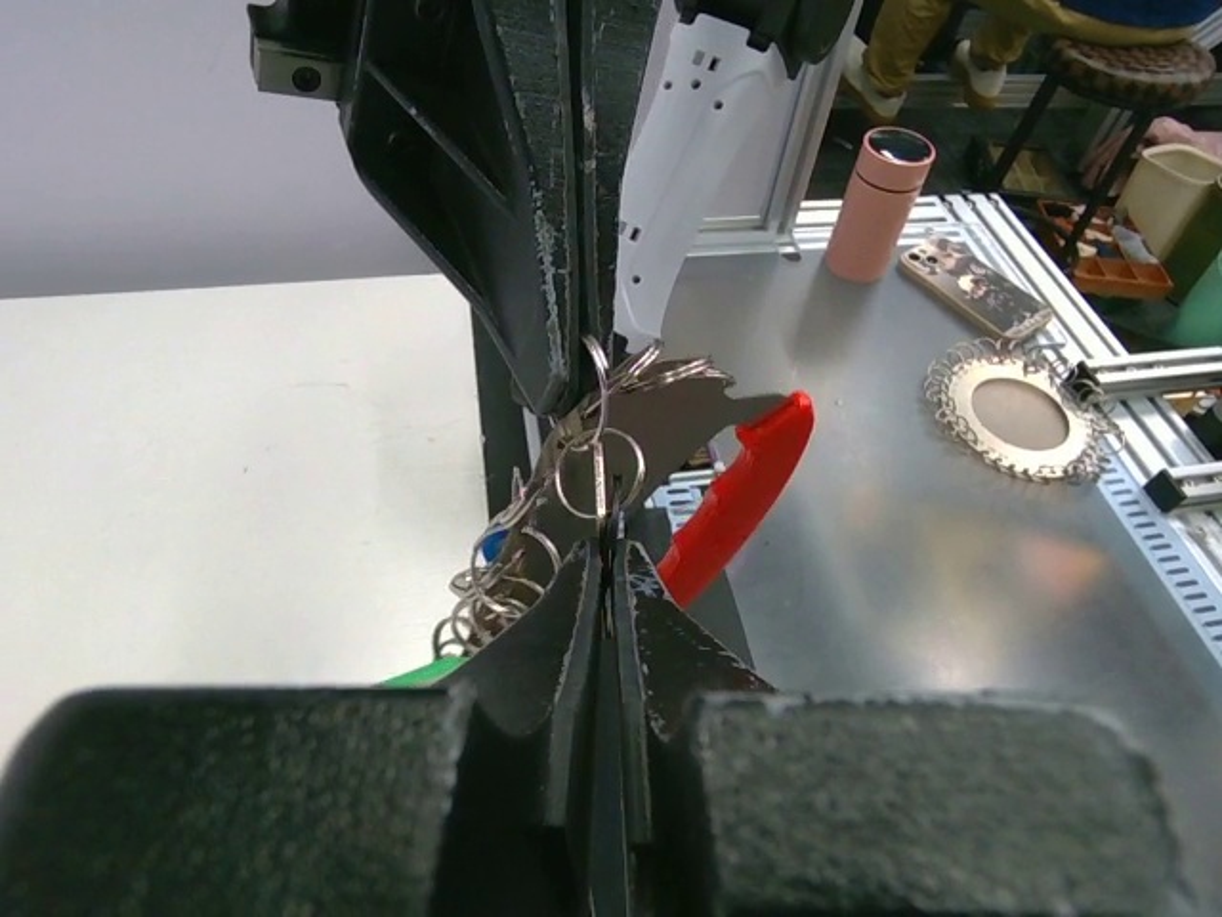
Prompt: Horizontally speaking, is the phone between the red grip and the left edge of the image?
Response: no

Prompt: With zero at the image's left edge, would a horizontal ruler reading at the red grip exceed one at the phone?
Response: no

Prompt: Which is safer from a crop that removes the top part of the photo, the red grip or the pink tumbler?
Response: the red grip

